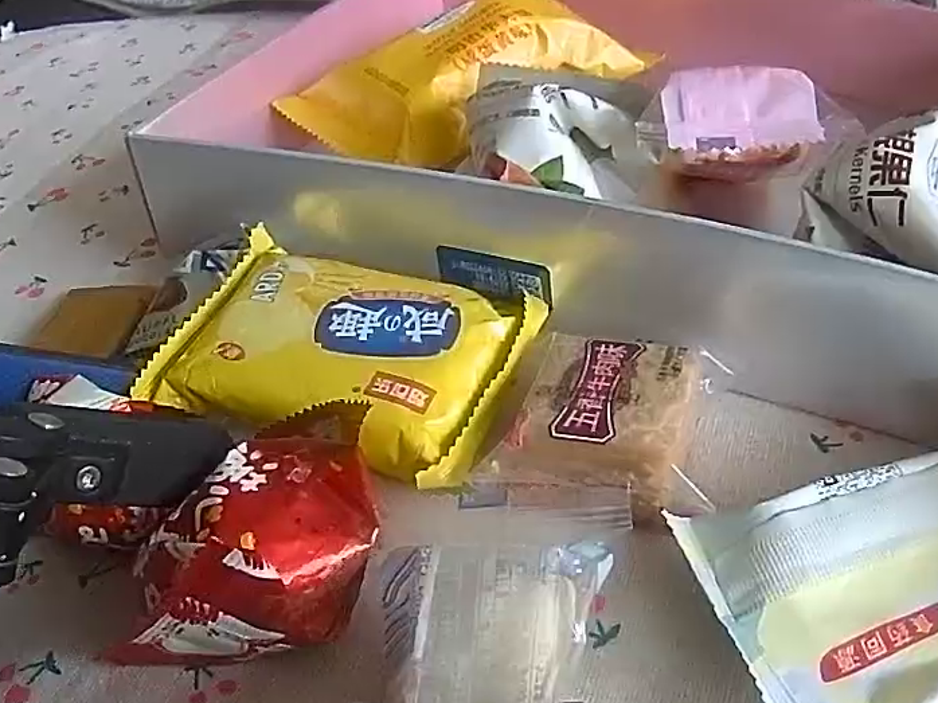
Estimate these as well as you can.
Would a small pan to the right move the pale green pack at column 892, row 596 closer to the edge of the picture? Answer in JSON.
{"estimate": "no"}
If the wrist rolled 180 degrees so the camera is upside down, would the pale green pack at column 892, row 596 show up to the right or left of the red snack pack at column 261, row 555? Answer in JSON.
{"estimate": "left"}
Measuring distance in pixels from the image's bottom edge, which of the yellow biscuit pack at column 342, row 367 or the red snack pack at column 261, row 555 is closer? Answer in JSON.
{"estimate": "the red snack pack"}
